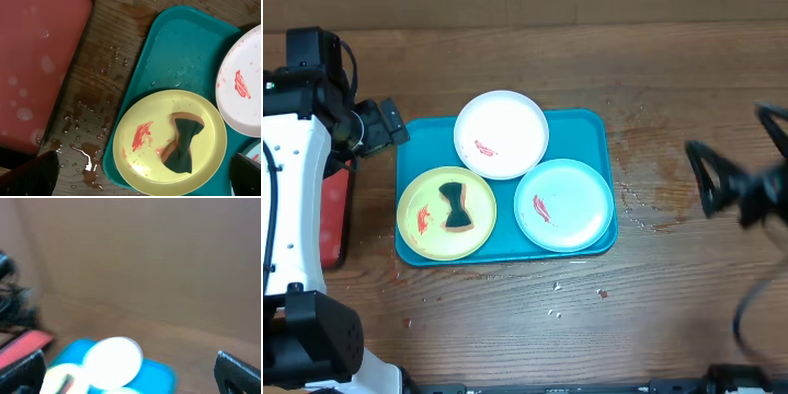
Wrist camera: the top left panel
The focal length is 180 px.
Query: How much distance lies between the yellow-green plate at pixel [165, 142] and pixel [215, 126], point to point? Tell me briefly.
Result: Best guess: 8.8 centimetres.
Query: Calculate the distance from pixel [23, 70] to pixel [132, 83]. Tell me briefly.
Result: About 15.9 centimetres apart.
Query: The yellow-green plate at pixel [165, 142] is how far from the camera? Tell me briefly.
Result: Maybe 29.5 centimetres.
Query: Work out how far pixel [162, 98] is from pixel [28, 151]. Tell me briefly.
Result: About 22.7 centimetres apart.
Query: Pixel [165, 112]: less than 14 centimetres from camera?
Result: No.
Query: Looking at this photo, what's the depth of pixel [215, 126]? Tell me briefly.
Result: 28.4 centimetres, roughly.
Query: How far do you reckon pixel [165, 112] is from pixel [133, 174]? Answer in a sentence.
Result: I get 12.0 centimetres.
